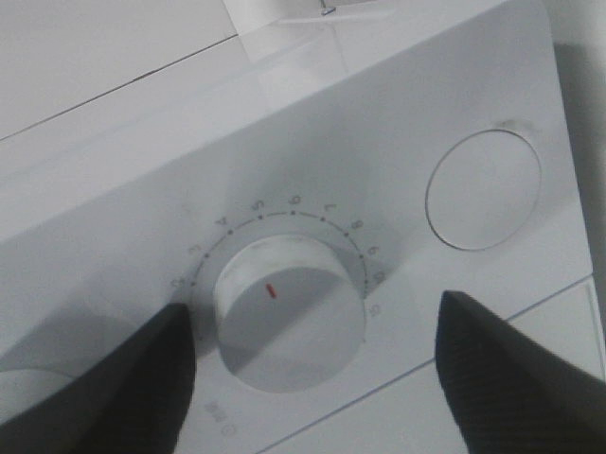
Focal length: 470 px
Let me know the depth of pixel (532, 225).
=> about 14.1 centimetres
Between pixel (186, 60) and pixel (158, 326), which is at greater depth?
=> pixel (186, 60)
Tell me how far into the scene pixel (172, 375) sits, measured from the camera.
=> about 10.5 centimetres
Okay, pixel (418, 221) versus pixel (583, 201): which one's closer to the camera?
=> pixel (418, 221)
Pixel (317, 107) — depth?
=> about 11.5 centimetres
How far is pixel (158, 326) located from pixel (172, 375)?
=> about 1.2 centimetres
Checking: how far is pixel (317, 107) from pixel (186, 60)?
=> about 69.7 centimetres
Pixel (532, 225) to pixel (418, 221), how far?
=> about 3.7 centimetres
